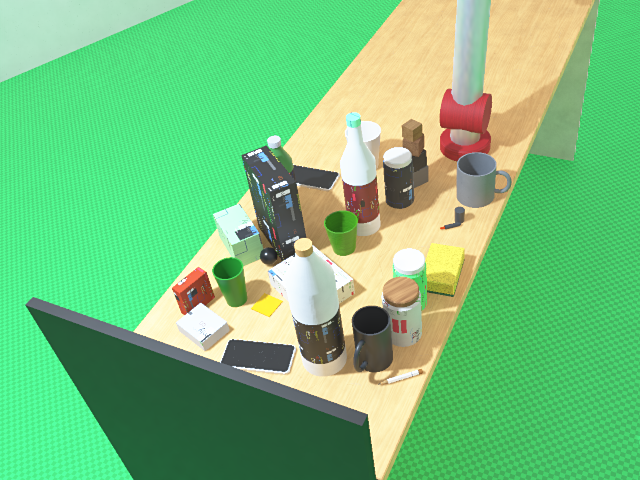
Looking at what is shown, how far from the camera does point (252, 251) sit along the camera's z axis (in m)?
1.571

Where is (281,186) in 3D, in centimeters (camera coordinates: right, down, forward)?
(-7.8, -10.9, 143.3)

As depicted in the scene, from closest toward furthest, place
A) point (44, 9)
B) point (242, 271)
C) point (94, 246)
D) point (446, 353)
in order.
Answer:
point (242, 271) < point (446, 353) < point (94, 246) < point (44, 9)

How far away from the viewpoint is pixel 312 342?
1273 mm

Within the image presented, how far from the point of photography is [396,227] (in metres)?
1.619

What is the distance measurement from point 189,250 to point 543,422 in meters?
1.424

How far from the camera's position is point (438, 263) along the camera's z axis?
4.825ft

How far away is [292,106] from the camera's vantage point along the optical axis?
335.8cm

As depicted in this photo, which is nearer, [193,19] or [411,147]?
[411,147]

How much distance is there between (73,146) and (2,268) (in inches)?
31.45

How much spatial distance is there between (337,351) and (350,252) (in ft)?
1.039

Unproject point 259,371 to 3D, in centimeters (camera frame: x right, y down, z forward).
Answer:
(-11.8, 25.6, 136.6)

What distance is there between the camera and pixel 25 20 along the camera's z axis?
3803mm

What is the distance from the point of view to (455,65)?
1645mm

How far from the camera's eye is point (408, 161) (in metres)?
1.574

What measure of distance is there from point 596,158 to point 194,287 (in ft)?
6.476

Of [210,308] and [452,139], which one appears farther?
[452,139]

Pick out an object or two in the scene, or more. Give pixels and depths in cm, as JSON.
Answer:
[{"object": "mug", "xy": [480, 185], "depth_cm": 158.8}, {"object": "jar", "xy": [403, 310], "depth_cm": 129.2}]
